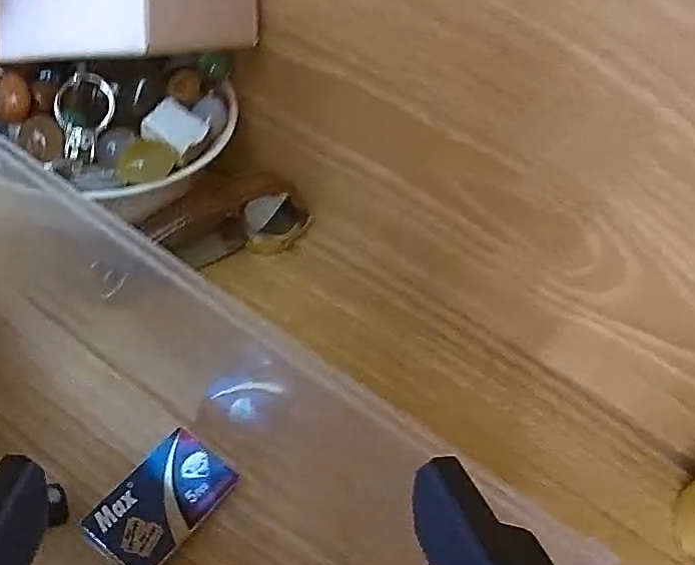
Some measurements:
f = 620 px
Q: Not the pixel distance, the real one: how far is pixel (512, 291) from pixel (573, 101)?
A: 9 cm
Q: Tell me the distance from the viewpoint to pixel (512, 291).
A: 26 cm
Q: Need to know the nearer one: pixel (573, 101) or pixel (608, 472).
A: Pixel (573, 101)
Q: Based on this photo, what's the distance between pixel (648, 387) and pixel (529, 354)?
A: 6 cm
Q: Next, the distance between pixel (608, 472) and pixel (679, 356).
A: 6 cm
